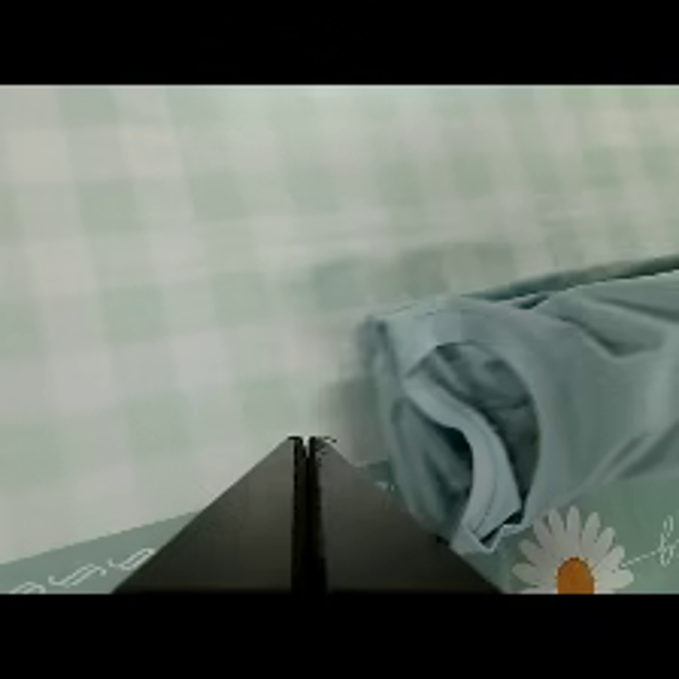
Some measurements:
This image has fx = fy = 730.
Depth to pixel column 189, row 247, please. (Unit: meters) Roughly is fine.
0.51 meters

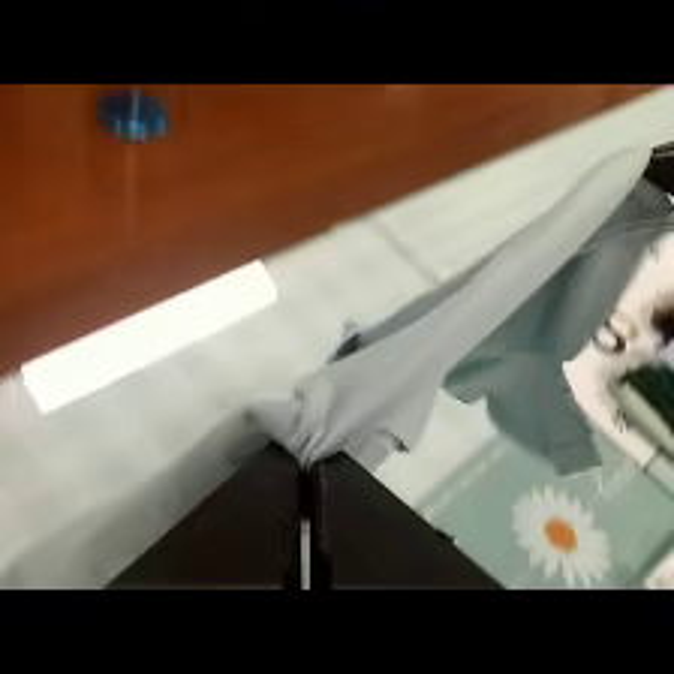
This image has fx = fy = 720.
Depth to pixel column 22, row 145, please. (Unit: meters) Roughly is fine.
1.10 meters

